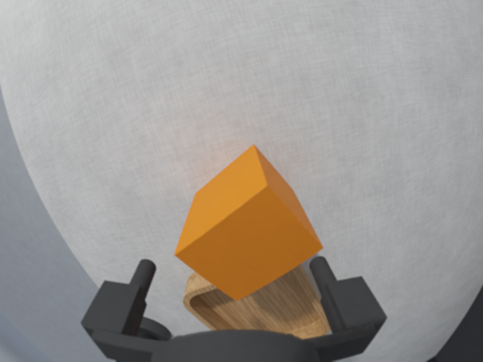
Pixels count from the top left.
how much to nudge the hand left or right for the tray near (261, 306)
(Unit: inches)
right by 1.5 in
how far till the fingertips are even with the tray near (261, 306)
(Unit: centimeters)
about 10.4 cm
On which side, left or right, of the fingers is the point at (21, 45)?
left
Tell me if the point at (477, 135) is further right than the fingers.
yep
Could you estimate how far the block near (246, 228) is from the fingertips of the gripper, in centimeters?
about 2.4 cm
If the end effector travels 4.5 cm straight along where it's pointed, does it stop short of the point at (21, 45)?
yep
